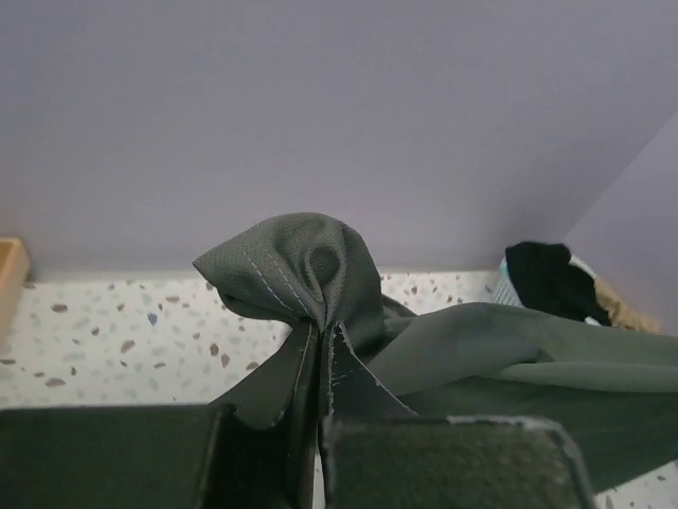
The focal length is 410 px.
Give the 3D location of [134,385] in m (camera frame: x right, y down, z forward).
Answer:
(-0.276, 0.166, 0.534)

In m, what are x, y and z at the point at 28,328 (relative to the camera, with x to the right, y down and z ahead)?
(-0.424, 0.094, 0.545)

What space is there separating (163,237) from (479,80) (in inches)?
20.75

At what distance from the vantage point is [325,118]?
567 millimetres

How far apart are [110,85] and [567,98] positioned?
65.1 cm

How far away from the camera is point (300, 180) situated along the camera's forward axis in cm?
63.3

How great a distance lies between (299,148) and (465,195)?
0.34 metres

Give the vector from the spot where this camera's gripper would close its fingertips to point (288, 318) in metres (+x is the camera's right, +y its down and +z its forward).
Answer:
(-0.011, -0.004, -0.007)

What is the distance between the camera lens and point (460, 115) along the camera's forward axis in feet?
2.04

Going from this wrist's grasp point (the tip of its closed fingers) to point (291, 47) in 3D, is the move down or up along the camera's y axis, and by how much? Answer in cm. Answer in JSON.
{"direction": "up", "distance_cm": 27.4}

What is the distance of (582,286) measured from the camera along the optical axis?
0.77 meters

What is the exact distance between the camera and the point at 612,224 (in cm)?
84.7

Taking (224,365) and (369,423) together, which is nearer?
(369,423)

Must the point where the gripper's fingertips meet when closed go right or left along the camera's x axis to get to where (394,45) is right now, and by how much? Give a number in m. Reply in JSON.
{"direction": "right", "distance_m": 0.070}

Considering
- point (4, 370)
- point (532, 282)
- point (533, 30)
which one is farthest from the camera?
point (532, 282)

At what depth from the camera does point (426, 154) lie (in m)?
0.66

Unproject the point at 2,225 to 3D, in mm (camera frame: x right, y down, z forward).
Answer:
(-467, -44, 555)

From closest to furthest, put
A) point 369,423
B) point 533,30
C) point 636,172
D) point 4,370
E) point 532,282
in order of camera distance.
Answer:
point 369,423 → point 4,370 → point 533,30 → point 532,282 → point 636,172

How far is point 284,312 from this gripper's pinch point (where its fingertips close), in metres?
0.02

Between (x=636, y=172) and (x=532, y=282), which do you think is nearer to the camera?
(x=532, y=282)

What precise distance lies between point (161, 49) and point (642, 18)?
649 millimetres

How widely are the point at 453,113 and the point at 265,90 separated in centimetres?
28.2

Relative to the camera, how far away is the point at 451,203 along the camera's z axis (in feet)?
2.50

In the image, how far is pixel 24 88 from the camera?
0.45m

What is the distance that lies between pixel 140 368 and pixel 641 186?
0.93 metres

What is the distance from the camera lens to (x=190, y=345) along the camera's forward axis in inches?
23.36
